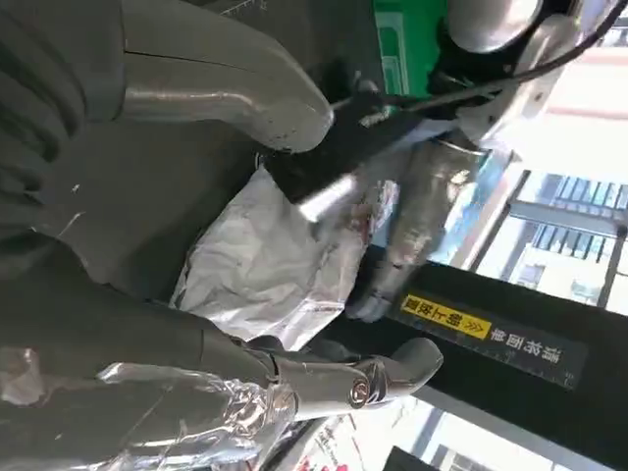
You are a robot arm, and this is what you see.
1. Tell me how far into the scene point <377, 78> sits, measured from the camera. No need to be exact. Say it as you would aloud.
fifty-six centimetres
2. Of point <168, 296> and point <312, 56>, is the latter farther from the camera? Yes or no?
yes
3. Need to know the nearer one: point <87, 255> or point <358, 211>.
point <87, 255>
4. How long would a straight line from point <338, 274> to point <312, 56> be? No need to be exact. Say it as you would aloud.
twenty-three centimetres
